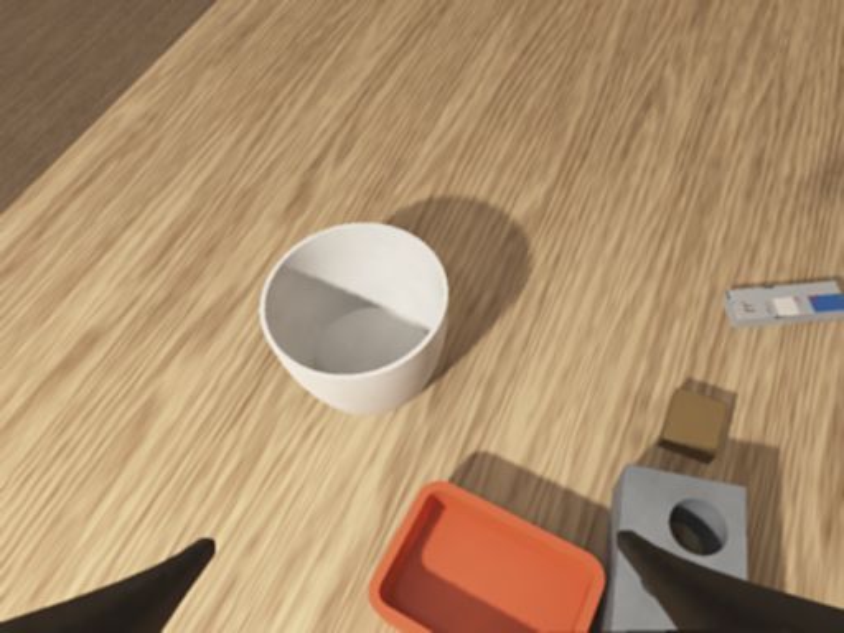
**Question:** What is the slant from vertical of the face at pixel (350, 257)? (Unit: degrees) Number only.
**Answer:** 7

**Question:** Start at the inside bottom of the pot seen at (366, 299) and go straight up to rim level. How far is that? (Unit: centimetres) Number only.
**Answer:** 9.2

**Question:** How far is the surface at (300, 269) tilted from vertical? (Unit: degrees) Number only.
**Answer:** 4

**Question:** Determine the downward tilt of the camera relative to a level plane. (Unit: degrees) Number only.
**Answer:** 57

